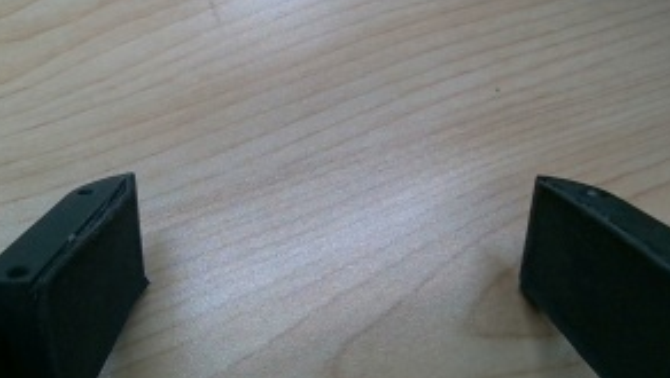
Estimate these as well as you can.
> What's the spatial distance between the spot at pixel 363,1 and the spot at pixel 173,184, in meters?
about 0.075 m
> Give the depth of the spot at pixel 508,136 relative to the camera. I need it in meters.
about 0.124 m
> What distance separates the spot at pixel 248,166 from the spot at pixel 570,280, in meters?
about 0.069 m
> Nearer to camera: the spot at pixel 173,184, or the spot at pixel 570,280?
the spot at pixel 570,280
> Is the spot at pixel 340,28 in front of the spot at pixel 248,166, as seen from the camera? Write 1 for yes and 0 for no.
0
> please estimate depth for the spot at pixel 111,209
I need it in meters.
about 0.078 m
